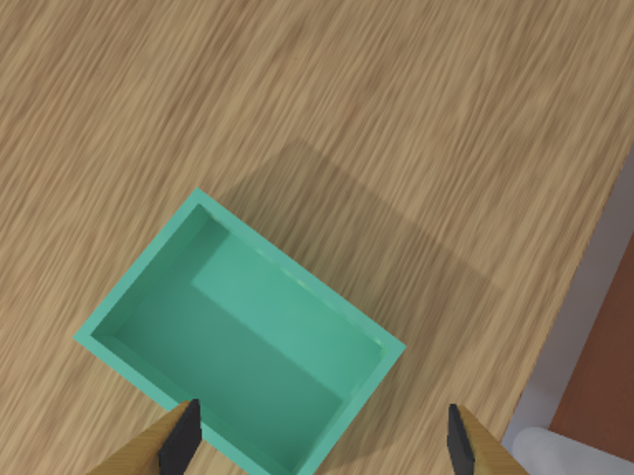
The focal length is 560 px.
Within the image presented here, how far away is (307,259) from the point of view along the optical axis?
32.9cm

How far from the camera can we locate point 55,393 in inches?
12.42

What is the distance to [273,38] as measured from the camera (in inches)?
13.98

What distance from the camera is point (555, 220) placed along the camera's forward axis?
0.333 meters

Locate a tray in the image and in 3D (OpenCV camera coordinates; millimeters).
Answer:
[242,343], at (-42, 61, 317)

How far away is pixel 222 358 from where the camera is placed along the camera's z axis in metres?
0.315

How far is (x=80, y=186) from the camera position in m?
0.338

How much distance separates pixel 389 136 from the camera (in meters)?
0.343

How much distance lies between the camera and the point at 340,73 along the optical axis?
0.351 metres
